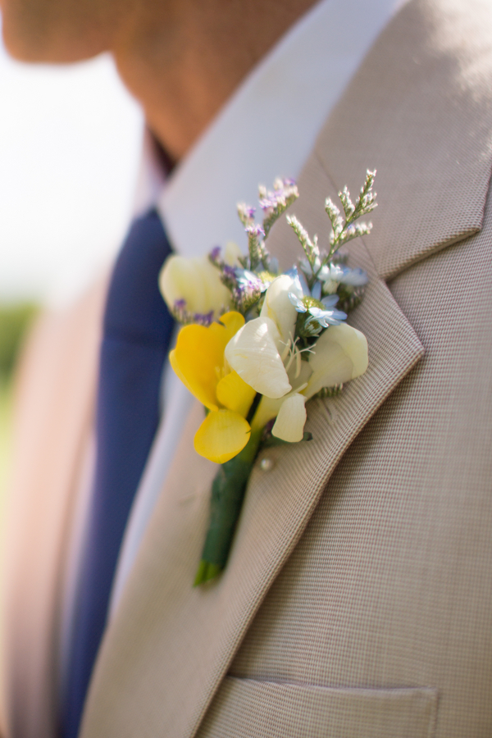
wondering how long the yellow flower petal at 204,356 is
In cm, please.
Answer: ~2.5 centimetres
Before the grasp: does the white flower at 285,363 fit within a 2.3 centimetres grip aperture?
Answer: no
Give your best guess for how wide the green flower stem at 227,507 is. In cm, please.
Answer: ~1.0 centimetres
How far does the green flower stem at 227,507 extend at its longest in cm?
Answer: ~5.4 centimetres
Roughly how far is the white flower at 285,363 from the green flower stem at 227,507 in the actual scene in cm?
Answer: ~5.4 centimetres
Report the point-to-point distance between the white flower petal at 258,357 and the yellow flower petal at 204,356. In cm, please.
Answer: ~2.5 centimetres
